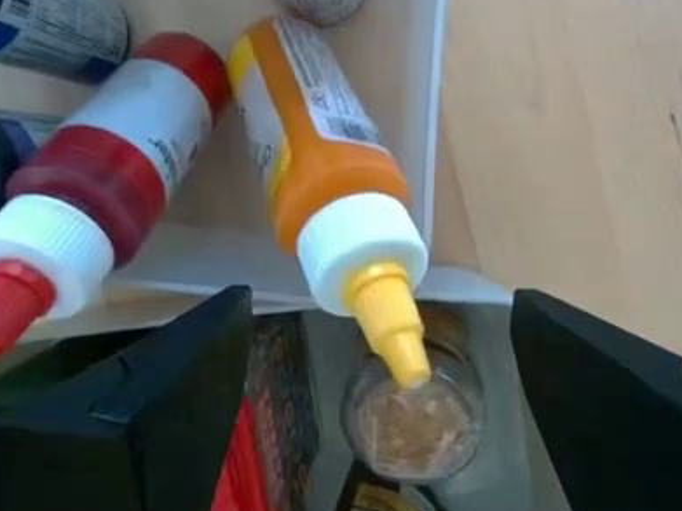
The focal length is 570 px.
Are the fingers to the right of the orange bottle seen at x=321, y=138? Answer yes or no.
yes

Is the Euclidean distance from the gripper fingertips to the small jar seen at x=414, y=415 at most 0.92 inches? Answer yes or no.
no

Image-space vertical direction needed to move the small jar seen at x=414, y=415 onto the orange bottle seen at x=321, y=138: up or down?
up

